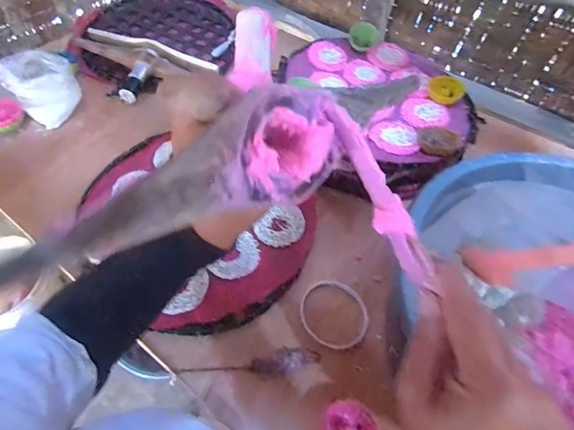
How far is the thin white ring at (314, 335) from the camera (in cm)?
48.1
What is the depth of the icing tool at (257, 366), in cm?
44.9
